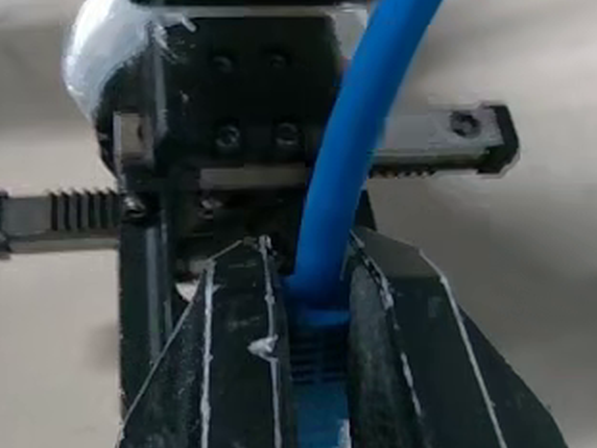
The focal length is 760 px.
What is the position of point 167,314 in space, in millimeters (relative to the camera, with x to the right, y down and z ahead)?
(-21, 15, 124)

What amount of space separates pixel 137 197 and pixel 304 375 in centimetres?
5.1

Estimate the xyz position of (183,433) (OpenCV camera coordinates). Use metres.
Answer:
(-0.010, 0.017, 0.064)

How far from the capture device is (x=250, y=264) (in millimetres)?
81

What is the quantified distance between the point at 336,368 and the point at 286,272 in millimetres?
36

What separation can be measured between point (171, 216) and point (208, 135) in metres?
0.02

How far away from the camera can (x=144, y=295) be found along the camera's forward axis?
0.12 meters

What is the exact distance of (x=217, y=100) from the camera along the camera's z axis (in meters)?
0.12

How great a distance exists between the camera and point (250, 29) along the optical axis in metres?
0.12

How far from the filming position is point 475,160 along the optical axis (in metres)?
0.15

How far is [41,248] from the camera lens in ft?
0.47

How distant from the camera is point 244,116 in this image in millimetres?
116

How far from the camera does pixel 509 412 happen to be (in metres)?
0.07

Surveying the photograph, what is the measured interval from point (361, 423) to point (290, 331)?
0.01 metres

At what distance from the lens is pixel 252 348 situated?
70 mm

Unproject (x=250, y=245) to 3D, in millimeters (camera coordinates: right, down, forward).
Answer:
(-6, 2, 86)

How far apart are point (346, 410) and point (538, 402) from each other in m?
0.03
